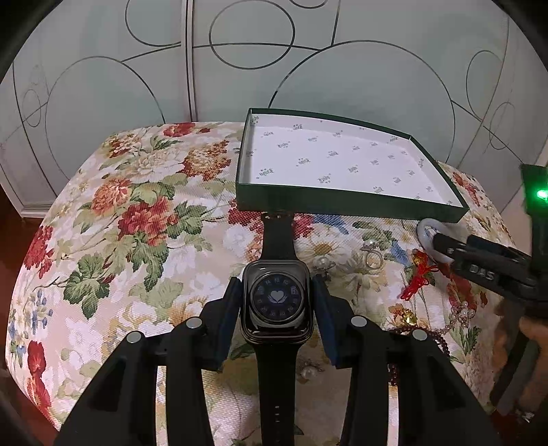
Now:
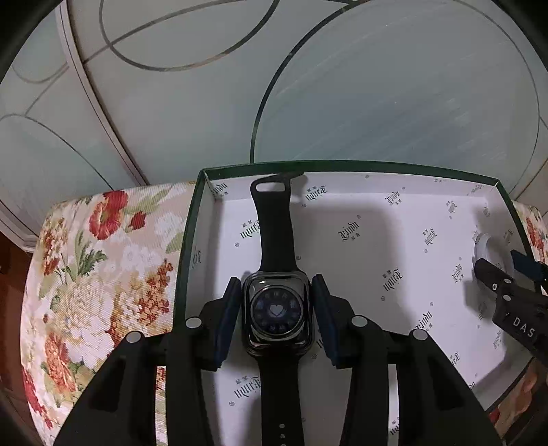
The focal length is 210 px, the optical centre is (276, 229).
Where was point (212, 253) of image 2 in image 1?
[251, 137]
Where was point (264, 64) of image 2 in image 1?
[280, 74]
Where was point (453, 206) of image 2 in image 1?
[374, 144]
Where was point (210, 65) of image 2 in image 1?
[257, 70]
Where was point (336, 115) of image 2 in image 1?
[309, 100]
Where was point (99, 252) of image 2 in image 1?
[176, 140]
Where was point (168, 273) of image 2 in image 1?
[226, 143]
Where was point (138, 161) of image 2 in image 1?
[199, 112]
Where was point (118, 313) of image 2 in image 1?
[191, 156]
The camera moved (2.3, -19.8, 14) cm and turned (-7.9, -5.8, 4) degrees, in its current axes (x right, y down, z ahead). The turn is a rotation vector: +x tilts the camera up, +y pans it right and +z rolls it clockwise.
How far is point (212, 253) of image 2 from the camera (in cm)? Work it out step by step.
In image 1: (251, 137)
Lens distortion: too large to triangulate
Depth: about 14.2 cm
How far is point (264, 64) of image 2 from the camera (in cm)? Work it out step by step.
In image 1: (280, 74)
Lens distortion: too large to triangulate
Depth: about 12.4 cm
